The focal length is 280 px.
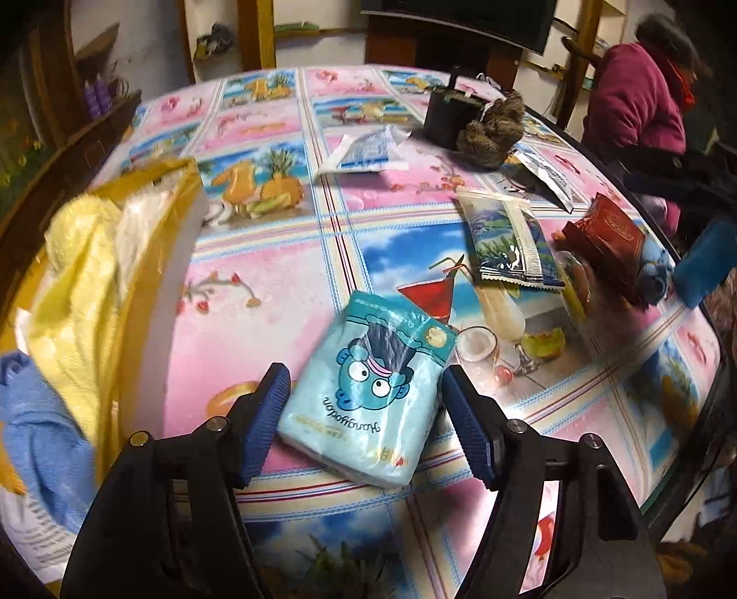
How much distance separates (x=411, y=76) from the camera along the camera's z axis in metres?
0.42

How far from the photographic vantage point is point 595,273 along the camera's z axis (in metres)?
0.17

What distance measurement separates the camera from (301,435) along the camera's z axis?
94 millimetres

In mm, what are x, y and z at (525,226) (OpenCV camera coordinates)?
(116, -54, 176)

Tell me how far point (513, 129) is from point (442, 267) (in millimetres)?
165

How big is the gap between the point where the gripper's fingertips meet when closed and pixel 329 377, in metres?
0.03

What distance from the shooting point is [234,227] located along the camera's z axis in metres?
0.18

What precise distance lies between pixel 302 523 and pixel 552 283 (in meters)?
0.20

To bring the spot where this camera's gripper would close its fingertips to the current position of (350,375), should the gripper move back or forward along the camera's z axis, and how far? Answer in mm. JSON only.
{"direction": "back", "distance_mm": 25}

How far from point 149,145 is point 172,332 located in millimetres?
345

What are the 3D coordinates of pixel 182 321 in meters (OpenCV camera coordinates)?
(-0.103, 0.011, 0.136)

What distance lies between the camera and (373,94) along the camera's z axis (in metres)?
0.35

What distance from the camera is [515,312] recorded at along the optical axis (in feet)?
0.50

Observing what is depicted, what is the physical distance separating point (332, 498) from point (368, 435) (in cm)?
3.6

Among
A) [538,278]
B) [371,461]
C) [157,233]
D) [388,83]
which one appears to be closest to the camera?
[371,461]

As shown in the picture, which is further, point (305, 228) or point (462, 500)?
point (305, 228)

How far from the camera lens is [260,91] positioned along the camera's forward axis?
0.35m

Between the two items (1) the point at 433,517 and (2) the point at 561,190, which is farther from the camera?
(2) the point at 561,190

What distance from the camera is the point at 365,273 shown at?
16.0 cm

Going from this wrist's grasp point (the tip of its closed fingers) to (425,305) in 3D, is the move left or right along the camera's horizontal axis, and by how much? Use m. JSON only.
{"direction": "right", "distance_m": 0.033}

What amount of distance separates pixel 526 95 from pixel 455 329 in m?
2.31

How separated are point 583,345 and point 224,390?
0.21 m

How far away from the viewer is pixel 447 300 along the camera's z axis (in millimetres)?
153

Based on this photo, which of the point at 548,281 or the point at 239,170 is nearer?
the point at 548,281

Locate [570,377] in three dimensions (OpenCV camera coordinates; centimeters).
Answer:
(11.9, 4.4, 12.9)

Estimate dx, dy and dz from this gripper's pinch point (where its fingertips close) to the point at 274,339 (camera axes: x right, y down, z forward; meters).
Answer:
(-0.045, -0.016, 0.005)

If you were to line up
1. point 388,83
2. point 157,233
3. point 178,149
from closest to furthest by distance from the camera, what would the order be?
1. point 157,233
2. point 178,149
3. point 388,83
